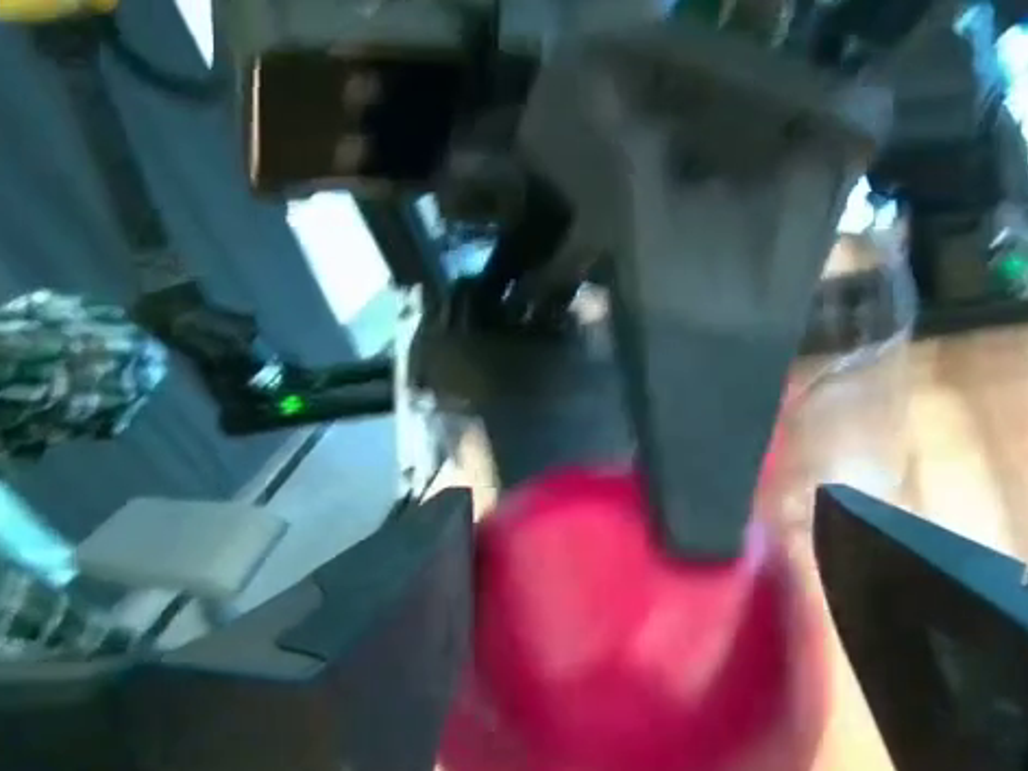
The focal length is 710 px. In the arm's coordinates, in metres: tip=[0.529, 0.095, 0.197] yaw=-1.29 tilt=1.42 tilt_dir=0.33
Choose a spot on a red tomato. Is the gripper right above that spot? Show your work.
Red tomato: pixel (645, 682)
Where the gripper would land: (660, 515)
Error right in the image ~ -0.007 m
Error up in the image ~ -0.021 m
Image right, in the arm's axes = (cos(yaw), sin(yaw)) = (cos(-1.29), sin(-1.29)) = (0.277, -0.961)
Image up, in the arm's axes = (-sin(yaw), cos(yaw)) = (0.961, 0.277)
Move = error right * image right + error up * image up = -0.007 * (0.277, -0.961) + (-0.021) * (0.961, 0.277) = (-0.022, 0.001) m
Goal = tip + move = (0.529, 0.095) + (-0.022, 0.001) = (0.507, 0.096) m
Length of the move = sqrt((-0.022)**2 + 0.001**2) = 0.022 m
Lined up (within 0.02 m)? 0.022 >= 0.02, so no
